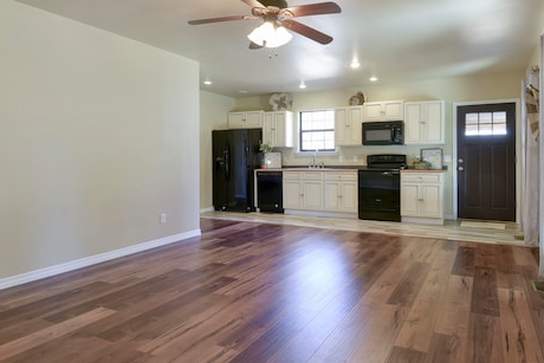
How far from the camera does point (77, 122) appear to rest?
13.3 ft

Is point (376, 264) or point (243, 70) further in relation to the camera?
point (243, 70)

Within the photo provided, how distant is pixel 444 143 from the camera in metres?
6.20

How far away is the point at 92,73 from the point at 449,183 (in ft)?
19.0

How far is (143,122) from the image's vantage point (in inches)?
186

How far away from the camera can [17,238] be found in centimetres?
362

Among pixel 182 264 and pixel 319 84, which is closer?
pixel 182 264

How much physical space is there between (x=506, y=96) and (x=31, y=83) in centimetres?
662

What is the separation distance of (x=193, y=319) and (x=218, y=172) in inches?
212

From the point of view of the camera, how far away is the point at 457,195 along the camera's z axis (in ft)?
20.6

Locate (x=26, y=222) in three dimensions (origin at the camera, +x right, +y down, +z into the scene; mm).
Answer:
(-2296, 382, 3684)

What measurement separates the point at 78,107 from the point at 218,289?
2.48m

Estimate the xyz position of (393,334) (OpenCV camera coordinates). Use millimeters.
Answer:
(802, 999, 2352)

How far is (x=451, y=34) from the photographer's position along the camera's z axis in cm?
394

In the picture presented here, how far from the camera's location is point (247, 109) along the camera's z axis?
27.9 ft

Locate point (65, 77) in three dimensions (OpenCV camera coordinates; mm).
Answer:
(-2112, -1084, 3929)

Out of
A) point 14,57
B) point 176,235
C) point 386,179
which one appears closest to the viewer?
point 14,57

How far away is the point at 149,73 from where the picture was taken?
4.76m

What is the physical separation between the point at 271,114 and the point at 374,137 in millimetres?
2317

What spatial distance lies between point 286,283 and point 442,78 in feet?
16.2

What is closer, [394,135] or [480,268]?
[480,268]

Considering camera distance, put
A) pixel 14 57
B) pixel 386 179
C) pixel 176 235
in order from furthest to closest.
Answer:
1. pixel 386 179
2. pixel 176 235
3. pixel 14 57

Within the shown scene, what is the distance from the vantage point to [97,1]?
11.2 ft
